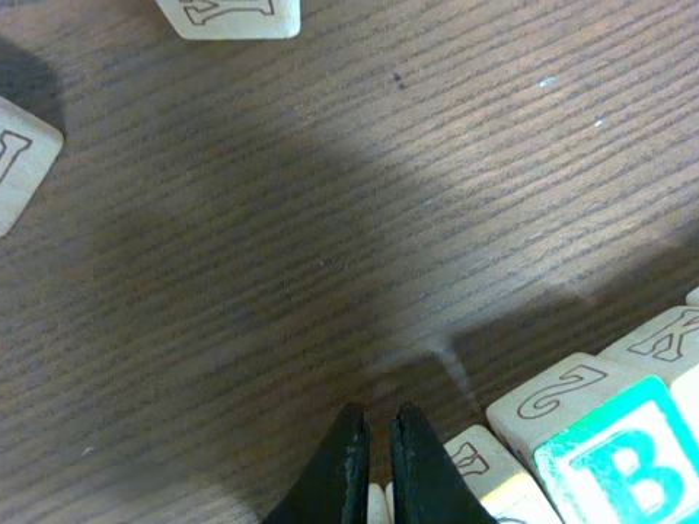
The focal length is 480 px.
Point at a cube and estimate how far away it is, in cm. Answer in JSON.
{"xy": [587, 419], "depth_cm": 9.1}
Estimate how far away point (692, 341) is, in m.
0.101
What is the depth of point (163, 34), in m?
0.115
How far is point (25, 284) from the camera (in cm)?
11.0
